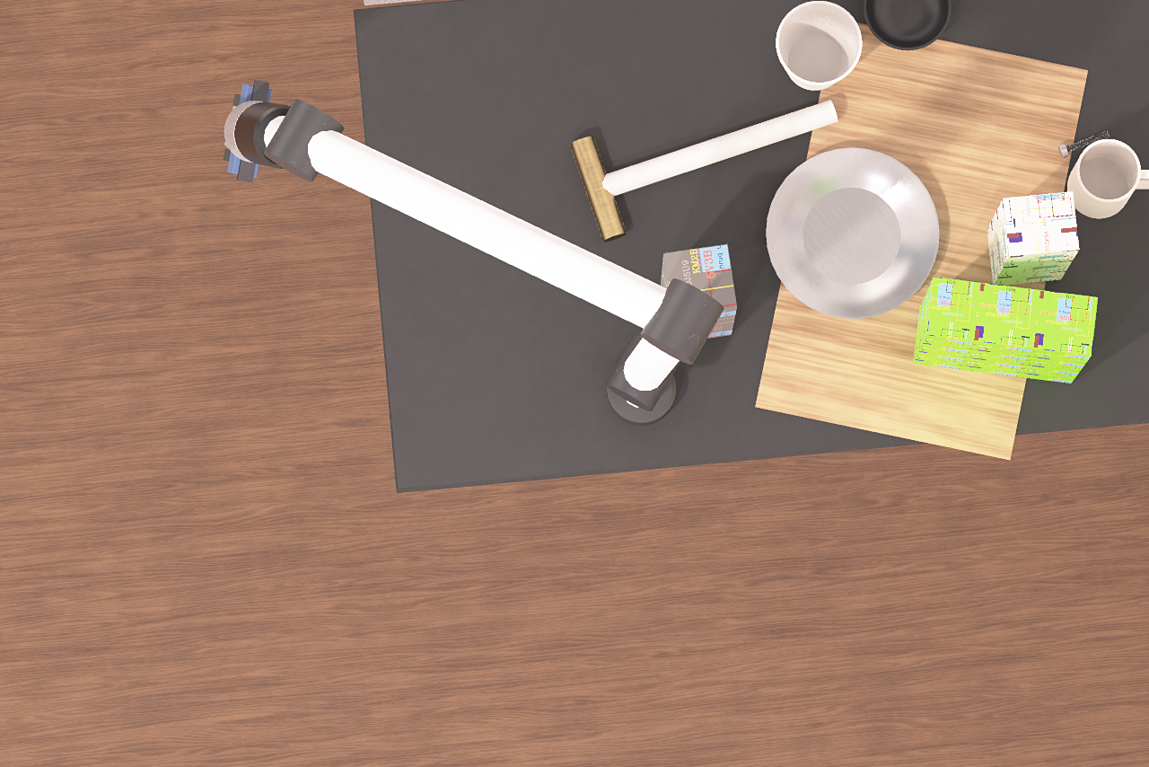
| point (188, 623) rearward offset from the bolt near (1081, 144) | 3 ft. |
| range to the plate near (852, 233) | 17 ft. |
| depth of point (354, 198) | 20 ft. |
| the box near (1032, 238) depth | 17 ft. |
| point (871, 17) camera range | 17 ft. |
